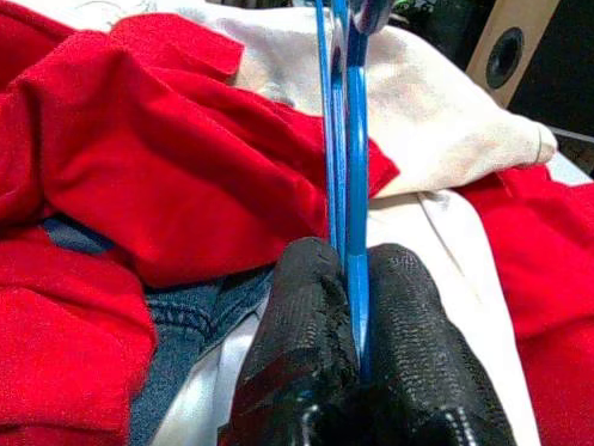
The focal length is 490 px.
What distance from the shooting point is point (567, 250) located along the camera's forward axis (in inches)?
10.92

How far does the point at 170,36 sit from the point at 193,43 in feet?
0.050

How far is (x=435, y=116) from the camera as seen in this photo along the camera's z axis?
281 mm

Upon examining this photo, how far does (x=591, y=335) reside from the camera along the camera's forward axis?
0.238 metres

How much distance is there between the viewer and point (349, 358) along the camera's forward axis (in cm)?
6.6

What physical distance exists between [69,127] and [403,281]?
123 millimetres

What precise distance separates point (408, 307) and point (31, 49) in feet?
0.609

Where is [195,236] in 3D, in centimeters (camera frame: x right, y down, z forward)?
(-3.7, 0.5, 18.0)

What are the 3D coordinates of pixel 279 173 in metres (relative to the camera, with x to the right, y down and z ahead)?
(-0.007, -0.018, 0.181)

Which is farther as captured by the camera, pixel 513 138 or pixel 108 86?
pixel 513 138

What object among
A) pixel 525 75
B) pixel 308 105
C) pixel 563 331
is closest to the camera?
pixel 563 331

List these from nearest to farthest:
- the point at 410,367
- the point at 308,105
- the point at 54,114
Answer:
the point at 410,367, the point at 54,114, the point at 308,105

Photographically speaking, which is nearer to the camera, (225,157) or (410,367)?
(410,367)

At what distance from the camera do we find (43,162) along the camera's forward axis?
0.155 meters

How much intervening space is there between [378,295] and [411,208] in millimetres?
211

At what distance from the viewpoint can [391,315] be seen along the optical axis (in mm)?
69

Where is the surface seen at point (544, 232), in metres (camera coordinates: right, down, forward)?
(0.145, 0.006, 0.283)

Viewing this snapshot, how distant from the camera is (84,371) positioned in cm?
13.5

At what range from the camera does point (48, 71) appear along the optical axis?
146 millimetres

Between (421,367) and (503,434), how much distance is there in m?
0.012

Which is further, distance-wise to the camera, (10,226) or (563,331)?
(563,331)

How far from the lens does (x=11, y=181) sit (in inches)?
6.12

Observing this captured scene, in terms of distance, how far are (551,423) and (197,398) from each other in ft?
0.578
